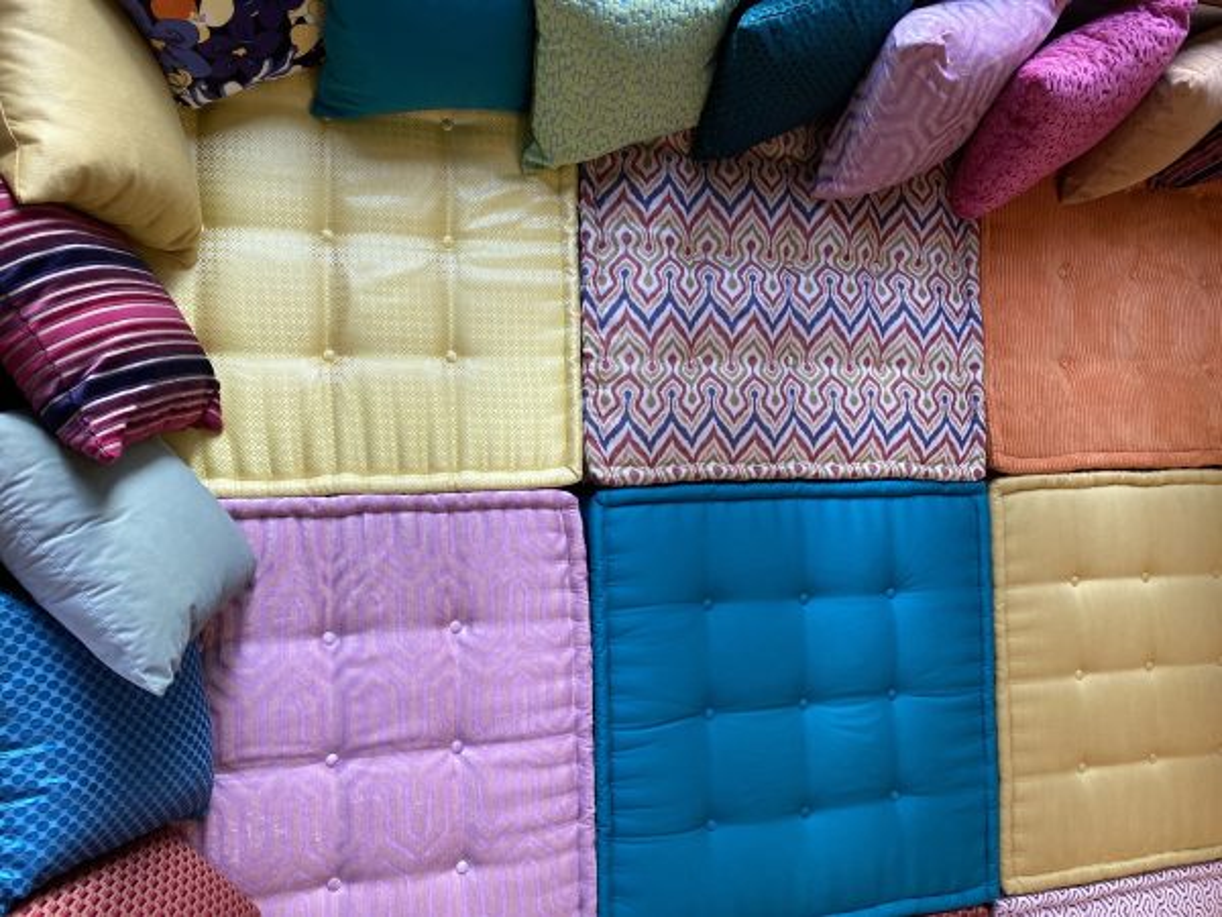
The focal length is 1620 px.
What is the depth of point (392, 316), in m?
3.670
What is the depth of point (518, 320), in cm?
376.8
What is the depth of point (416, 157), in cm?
370.4
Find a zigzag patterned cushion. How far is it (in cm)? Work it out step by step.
Position in the image: (772, 322)
Edges: (585, 278), (980, 367)
Size in pixels = sqrt((980 - 585)**2 + (367 - 278)**2) = 405 px
Real size ~ 99.5 cm
Distance = focal length * real size / size in pixels = 1620 * 99.5 / 405 = 398.0 cm
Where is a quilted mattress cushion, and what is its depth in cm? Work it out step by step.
Position in the image: (379, 300)
Edges: (204, 109), (550, 483)
Size in pixels = sqrt((550 - 204)**2 + (483 - 109)**2) = 510 px
Real size ~ 115.7 cm
Distance = focal length * real size / size in pixels = 1620 * 115.7 / 510 = 367.5 cm
